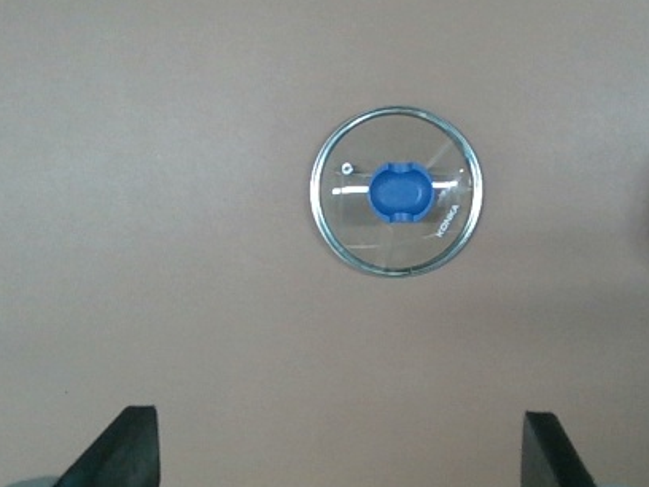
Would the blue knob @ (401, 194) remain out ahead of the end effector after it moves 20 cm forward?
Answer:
Yep
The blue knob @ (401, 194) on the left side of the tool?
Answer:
Nope
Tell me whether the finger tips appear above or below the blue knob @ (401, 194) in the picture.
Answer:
Below
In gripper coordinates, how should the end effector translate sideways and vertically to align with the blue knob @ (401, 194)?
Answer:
Right 2.9 cm / up 4.3 cm
